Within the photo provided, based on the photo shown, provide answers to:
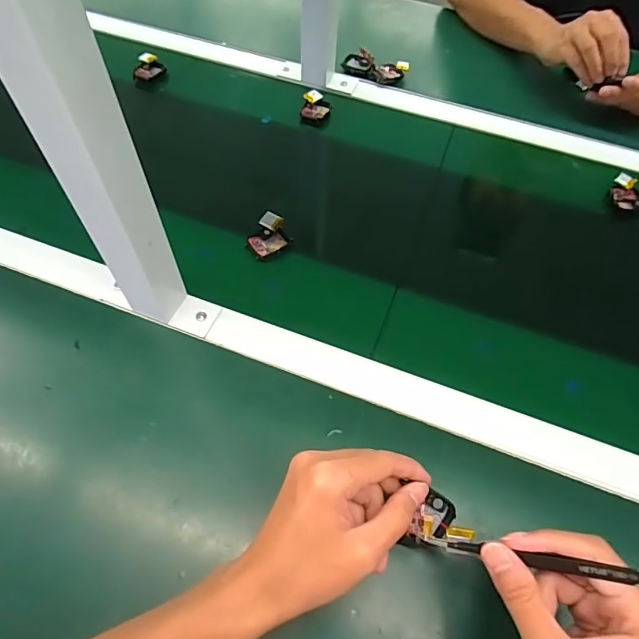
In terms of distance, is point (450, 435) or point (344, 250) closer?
point (450, 435)

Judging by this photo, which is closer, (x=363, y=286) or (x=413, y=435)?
(x=413, y=435)

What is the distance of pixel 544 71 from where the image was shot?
0.710 metres

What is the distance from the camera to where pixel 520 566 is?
26.4 cm

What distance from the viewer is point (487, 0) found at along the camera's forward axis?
28.39 inches

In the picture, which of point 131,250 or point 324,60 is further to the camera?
point 324,60

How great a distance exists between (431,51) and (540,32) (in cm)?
17.6

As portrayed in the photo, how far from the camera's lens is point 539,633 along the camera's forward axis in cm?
24.3

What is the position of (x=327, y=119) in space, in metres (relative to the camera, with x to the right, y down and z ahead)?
(0.011, -0.280, 0.629)

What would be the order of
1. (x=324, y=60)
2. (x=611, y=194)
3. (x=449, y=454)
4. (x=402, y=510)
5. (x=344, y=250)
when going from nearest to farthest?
1. (x=402, y=510)
2. (x=449, y=454)
3. (x=611, y=194)
4. (x=324, y=60)
5. (x=344, y=250)

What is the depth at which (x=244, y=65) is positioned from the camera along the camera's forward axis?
2.212 feet

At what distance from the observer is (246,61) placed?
67.6 centimetres

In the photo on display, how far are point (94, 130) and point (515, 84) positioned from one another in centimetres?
70.5

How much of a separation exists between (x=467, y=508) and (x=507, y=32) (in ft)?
2.330

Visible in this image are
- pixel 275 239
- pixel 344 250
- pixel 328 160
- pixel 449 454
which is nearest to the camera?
pixel 449 454

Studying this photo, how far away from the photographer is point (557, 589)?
0.909ft

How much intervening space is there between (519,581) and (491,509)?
103 mm

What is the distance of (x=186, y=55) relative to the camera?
670mm

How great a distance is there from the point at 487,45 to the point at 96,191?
2.334 feet

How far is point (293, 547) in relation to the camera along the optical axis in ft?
0.874

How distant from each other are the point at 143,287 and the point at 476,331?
34.0 centimetres

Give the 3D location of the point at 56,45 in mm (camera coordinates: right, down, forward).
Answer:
(-134, -139, 228)

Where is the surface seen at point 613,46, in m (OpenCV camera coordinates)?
(0.378, -0.351, 0.577)
